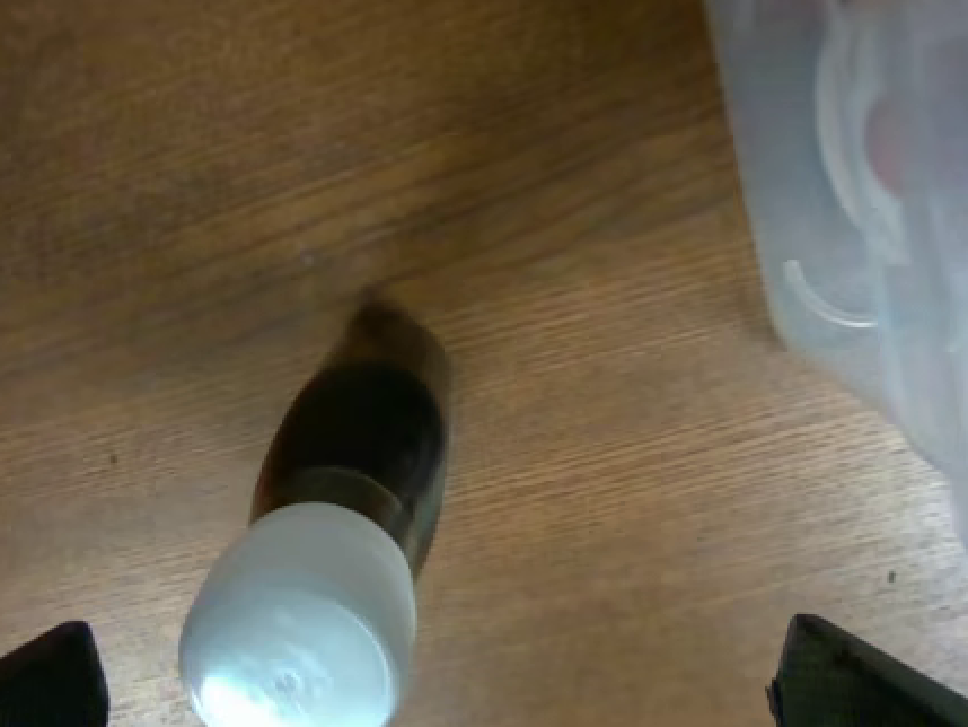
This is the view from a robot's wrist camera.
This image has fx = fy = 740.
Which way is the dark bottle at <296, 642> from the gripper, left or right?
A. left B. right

A

